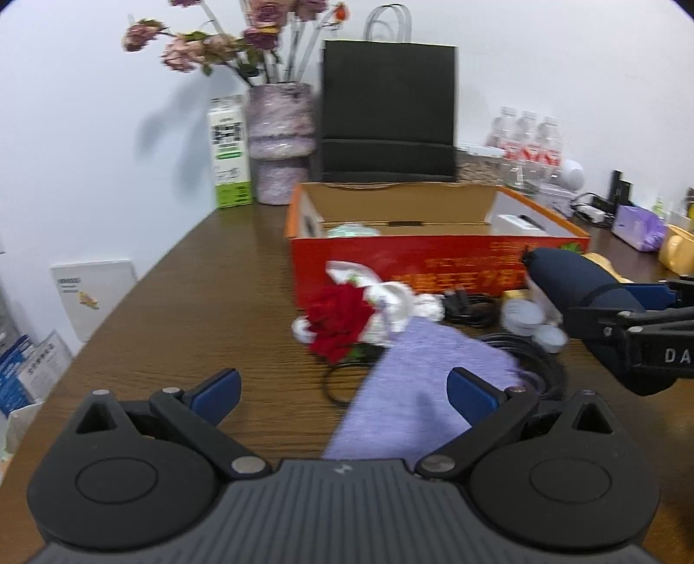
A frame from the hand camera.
Which of these is closer to the viewer: the red cardboard box or the red artificial rose? Reply in plain English.
That would be the red artificial rose.
Checking: how far is the milk carton from my camera right now? A rough figure will do. Reply in plain English.
Depth: 557 mm.
I need the width of the red artificial rose. A rough figure will do. Reply in plain English.
Maybe 40 mm.
Give an estimate of the overall length of the red artificial rose. A rough figure will do. Reply in plain English.
It's about 57 mm long.
